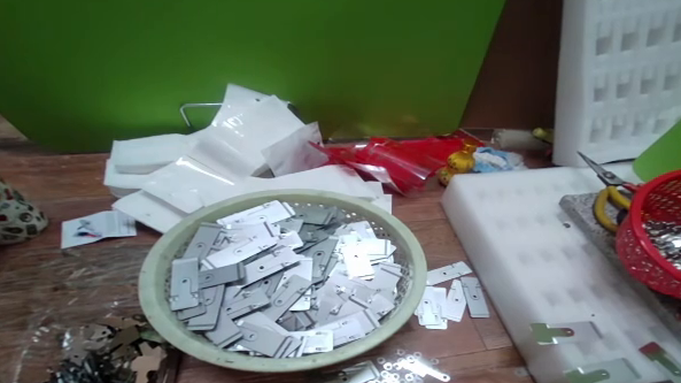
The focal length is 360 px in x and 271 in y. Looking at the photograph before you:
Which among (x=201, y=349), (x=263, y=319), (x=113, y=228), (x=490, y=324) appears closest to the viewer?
(x=201, y=349)

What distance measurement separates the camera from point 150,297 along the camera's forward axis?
0.904ft

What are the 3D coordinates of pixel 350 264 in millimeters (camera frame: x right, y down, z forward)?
(9, 87, 326)

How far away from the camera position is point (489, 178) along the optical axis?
18.35 inches

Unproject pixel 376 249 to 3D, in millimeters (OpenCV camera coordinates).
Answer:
(35, 72, 340)

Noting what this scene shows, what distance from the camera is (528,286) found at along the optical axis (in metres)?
0.32

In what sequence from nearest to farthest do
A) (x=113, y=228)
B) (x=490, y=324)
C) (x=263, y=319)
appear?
(x=263, y=319)
(x=490, y=324)
(x=113, y=228)

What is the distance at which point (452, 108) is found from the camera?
1.930 feet

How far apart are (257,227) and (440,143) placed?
383mm

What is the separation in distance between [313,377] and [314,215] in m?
0.21

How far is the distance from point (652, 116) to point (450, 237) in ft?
1.04

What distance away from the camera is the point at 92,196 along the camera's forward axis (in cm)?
50.9

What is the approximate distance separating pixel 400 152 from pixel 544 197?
19.7 cm

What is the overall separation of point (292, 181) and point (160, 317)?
0.26 m

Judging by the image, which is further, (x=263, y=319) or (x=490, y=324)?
(x=490, y=324)

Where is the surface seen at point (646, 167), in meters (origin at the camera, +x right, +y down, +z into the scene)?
(0.375, -0.041, 0.435)

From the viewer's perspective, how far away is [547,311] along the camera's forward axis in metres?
0.29

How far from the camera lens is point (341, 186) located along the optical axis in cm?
45.3

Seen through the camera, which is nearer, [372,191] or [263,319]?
[263,319]

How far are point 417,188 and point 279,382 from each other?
359 millimetres

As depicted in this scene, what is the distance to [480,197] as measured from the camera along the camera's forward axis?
43.3 centimetres

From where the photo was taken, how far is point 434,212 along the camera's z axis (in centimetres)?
48.3
